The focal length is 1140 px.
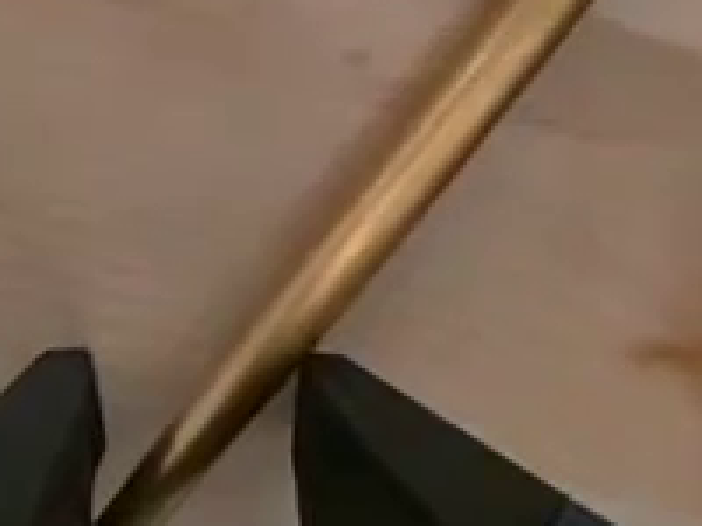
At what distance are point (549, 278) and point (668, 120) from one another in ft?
0.064

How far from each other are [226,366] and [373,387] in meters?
0.018

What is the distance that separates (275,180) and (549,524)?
0.147ft

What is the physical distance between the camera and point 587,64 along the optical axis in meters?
0.118

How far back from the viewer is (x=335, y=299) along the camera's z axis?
4.43 inches

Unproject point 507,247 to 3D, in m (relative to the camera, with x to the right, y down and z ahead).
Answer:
(0.014, -0.002, 0.119)

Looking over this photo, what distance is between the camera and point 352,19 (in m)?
0.108

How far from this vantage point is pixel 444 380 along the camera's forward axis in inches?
4.68

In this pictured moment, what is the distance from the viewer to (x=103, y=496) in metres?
0.108

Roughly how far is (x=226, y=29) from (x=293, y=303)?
0.027 metres

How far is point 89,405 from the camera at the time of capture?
91 mm

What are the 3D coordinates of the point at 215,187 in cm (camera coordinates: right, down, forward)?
(-1.3, -0.7, 10.6)

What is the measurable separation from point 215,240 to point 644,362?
48 millimetres

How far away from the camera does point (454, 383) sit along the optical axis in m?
0.119

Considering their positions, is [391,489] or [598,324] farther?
[598,324]

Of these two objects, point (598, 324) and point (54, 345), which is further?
point (598, 324)

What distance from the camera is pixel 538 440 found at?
124 millimetres

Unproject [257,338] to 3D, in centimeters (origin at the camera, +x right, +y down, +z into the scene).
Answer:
(-0.9, 0.7, 11.0)

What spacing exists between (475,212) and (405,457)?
3.6cm

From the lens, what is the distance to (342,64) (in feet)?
0.355
